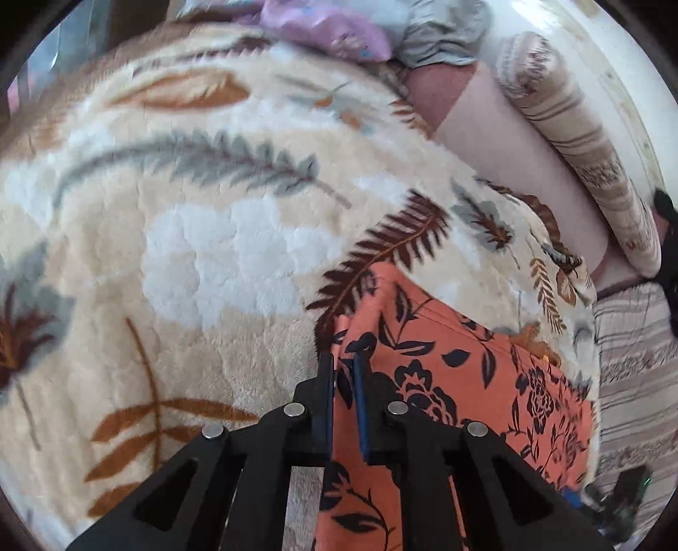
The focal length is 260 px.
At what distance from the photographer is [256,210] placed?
15.9cm

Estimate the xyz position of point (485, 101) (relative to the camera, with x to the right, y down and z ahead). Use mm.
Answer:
(273, -350, 323)

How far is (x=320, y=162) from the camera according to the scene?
20.2 cm

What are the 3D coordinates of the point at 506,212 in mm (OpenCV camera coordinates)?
(299, -139, 375)

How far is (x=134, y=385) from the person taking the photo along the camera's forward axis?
8.8 centimetres

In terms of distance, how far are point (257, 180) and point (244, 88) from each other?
154mm

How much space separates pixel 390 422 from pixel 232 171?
18.1 centimetres

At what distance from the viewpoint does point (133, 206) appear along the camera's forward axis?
121mm

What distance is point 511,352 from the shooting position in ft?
0.618

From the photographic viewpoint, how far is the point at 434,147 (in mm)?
343

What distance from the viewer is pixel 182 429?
92 millimetres

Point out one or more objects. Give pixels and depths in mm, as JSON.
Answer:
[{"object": "orange floral garment", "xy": [458, 382], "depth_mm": 152}, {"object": "leaf-patterned blanket", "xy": [204, 263], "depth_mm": 131}]

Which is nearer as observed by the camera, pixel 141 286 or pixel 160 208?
pixel 141 286

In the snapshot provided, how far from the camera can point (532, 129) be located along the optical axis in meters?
0.325

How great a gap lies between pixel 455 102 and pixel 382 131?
0.217 meters

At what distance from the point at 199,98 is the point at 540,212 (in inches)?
23.94

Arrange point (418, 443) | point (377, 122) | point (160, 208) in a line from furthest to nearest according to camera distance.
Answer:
point (377, 122), point (160, 208), point (418, 443)

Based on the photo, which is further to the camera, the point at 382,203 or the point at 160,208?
the point at 382,203
